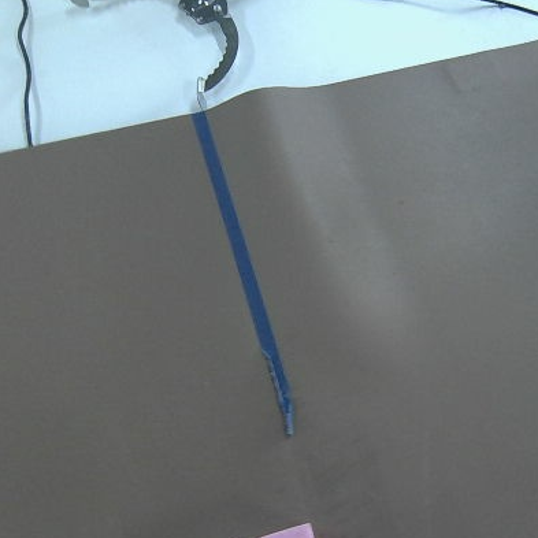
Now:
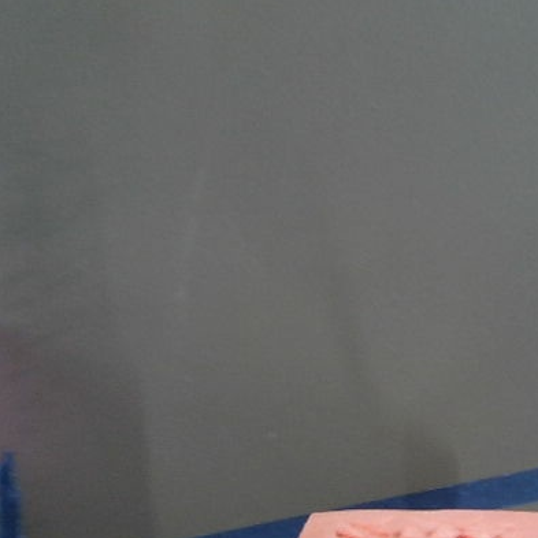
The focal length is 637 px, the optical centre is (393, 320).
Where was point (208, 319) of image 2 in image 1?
[443, 519]
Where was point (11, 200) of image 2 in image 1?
[327, 463]
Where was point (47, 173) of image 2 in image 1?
[344, 446]
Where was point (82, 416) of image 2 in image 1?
out of view
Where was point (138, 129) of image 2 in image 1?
[389, 417]
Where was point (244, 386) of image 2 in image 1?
out of view
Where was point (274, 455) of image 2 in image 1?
out of view
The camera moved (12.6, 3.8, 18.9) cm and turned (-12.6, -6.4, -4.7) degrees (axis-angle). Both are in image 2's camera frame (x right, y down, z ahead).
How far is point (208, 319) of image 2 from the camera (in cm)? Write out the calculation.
Match in image 1: (443, 519)
Lens distortion: small
With the camera's turn undone = (443, 519) rotated by (12.6, 6.4, 4.7) degrees = (502, 381)
Shift in x = 502 − 208 = 294 px
Pixels from centre = 502 − 393 = 109 px
Depth = (focal length × move right − pixels from centre × move ahead) ÷ shift = (637 × 12.6 − 109 × 18.9) ÷ 294 = (8026.2 − 2060.1) ÷ 294 = 5966.1 ÷ 294 = 20.3 cm
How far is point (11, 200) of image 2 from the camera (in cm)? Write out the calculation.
Match in image 1: (327, 463)
Lens distortion: small
With the camera's turn undone = (327, 463) rotated by (12.6, 6.4, 4.7) degrees = (394, 317)
Shift in x = 394 − 11 = 383 px
Pixels from centre = 394 − 393 = 1 px
Depth = (focal length × move right − pixels from centre × move ahead) ÷ shift = (637 × 12.6 − 1 × 18.9) ÷ 383 = (8026.2 − 18.9) ÷ 383 = 8007.3 ÷ 383 = 20.9 cm
